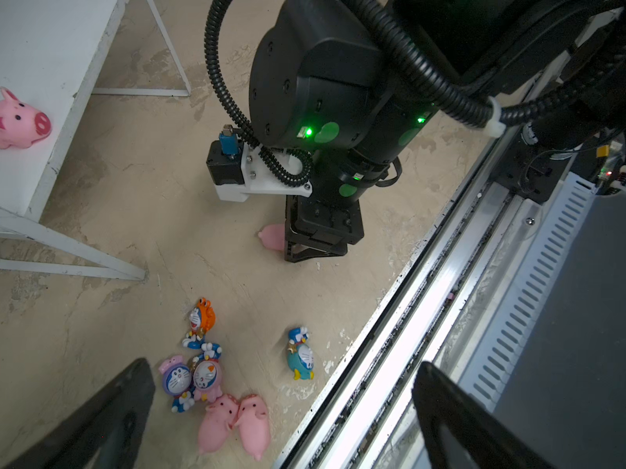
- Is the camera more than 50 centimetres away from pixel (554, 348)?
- no
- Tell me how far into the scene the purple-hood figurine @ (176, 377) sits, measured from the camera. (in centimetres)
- approximately 26.4 centimetres
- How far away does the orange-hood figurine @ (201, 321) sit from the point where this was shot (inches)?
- approximately 11.1 inches
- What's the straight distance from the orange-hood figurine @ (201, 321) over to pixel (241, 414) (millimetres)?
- approximately 97 millimetres
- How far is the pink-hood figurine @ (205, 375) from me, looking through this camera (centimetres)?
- approximately 26.7 centimetres
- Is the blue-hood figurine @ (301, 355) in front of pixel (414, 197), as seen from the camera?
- yes
